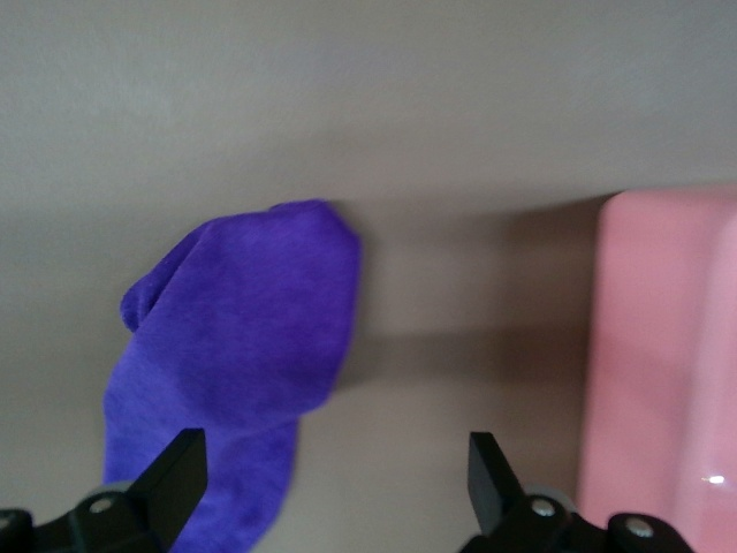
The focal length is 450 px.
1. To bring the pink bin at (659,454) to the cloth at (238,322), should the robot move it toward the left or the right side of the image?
left
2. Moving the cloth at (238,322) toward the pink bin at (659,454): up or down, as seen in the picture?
down
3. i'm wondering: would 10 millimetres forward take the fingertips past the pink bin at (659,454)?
No
